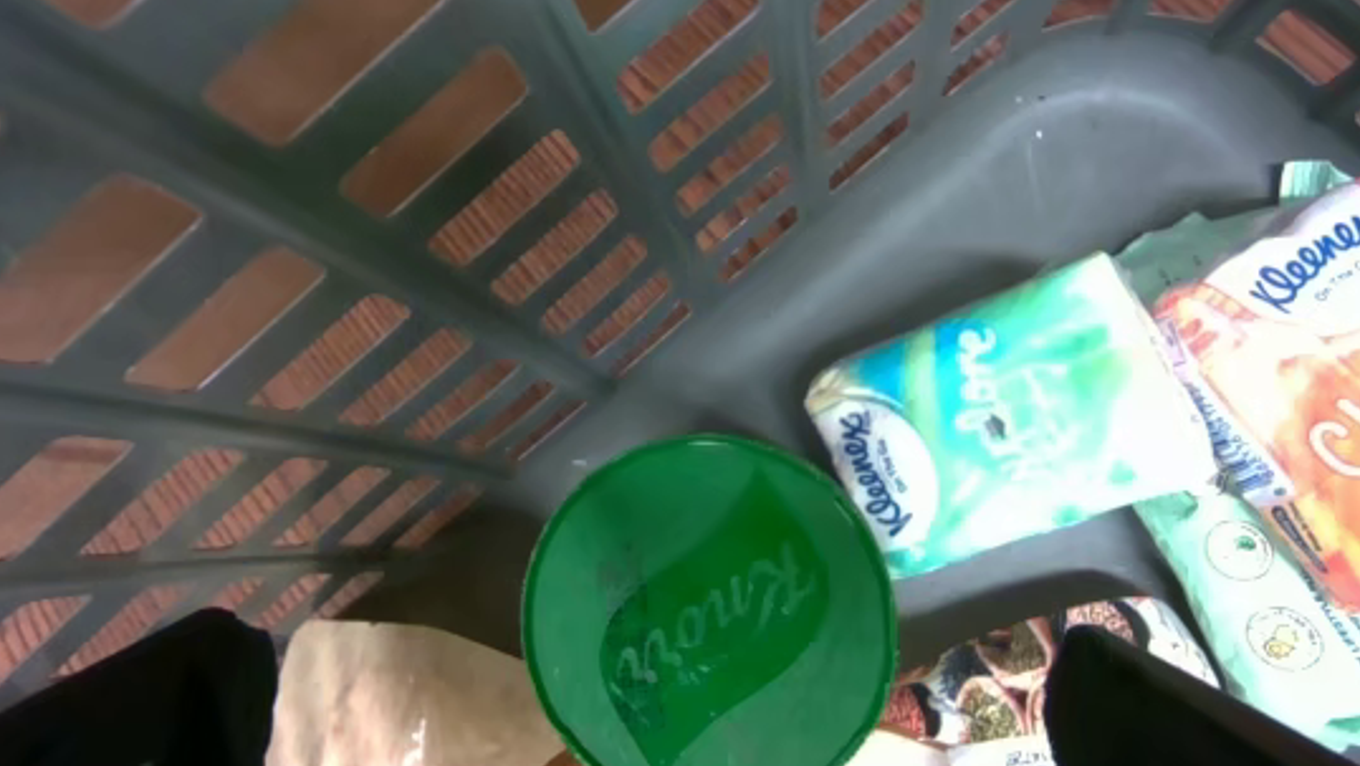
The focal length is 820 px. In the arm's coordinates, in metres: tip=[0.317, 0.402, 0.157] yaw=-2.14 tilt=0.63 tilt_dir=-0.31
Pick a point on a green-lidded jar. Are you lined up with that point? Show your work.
Green-lidded jar: at (706, 587)
Spot straight below the gripper: (695, 605)
Error right in the picture ≈ 0.001 m
Error up in the picture ≈ 0.003 m
Picture right, in the arm's axes = (cos(yaw), sin(yaw)) = (cos(-2.14), sin(-2.14)) = (-0.539, -0.842)
Picture up, in the arm's axes = (-sin(yaw), cos(yaw)) = (0.842, -0.539)
Move = error right · picture right + error up · picture up = 0.001 · (-0.539, -0.842) + 0.003 · (0.842, -0.539) = (0.002, -0.002) m
Goal = tip + move = (0.317, 0.402) + (0.002, -0.002) = (0.319, 0.400) m
Distance to move = √(0.002² + (-0.002)²) = 0.003 m
Lined up (within 0.02 m)? 0.003 < 0.02, so yes
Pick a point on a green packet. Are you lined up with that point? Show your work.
Green packet: at (1004, 423)
Spot straight below the gripper: (695, 605)
Error right in the picture ≈ 0.061 m
Error up in the picture ≈ 0.036 m
Picture right, in the arm's axes = (cos(yaw), sin(yaw)) = (cos(-2.14), sin(-2.14)) = (-0.539, -0.842)
Picture up, in the arm's axes = (-sin(yaw), cos(yaw)) = (0.842, -0.539)
Move = error right · picture right + error up · picture up = 0.061 · (-0.539, -0.842) + 0.036 · (0.842, -0.539) = (-0.003, -0.071) m
Goal = tip + move = (0.317, 0.402) + (-0.003, -0.071) = (0.314, 0.331) m
Distance to move = √((-0.003)² + (-0.071)²) = 0.071 m
Lined up (within 0.02 m)? 0.071 ≥ 0.02, so no
